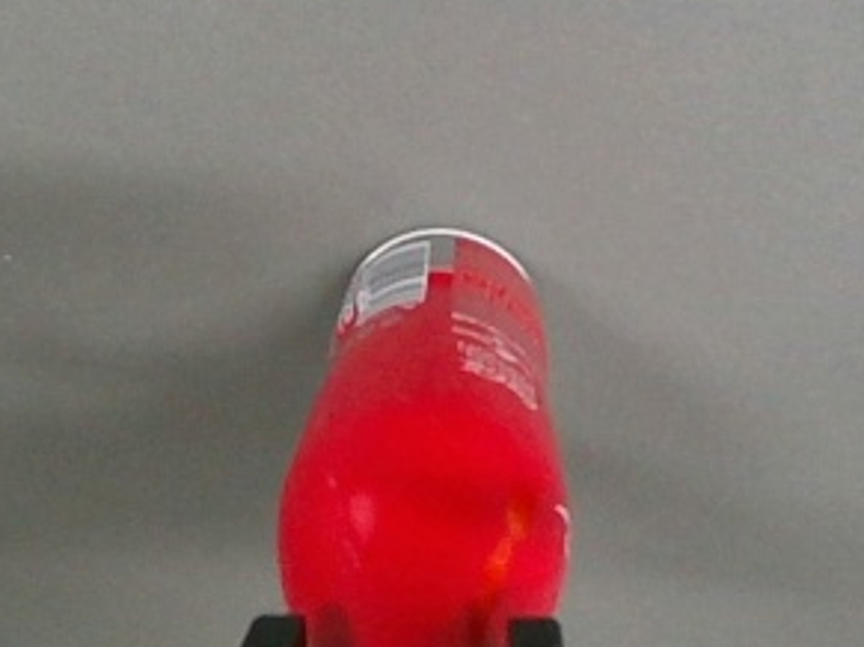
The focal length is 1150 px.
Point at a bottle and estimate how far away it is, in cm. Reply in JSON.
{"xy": [420, 452], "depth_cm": 18.4}
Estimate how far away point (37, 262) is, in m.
0.297
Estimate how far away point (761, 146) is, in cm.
29.0
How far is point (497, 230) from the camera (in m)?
0.296
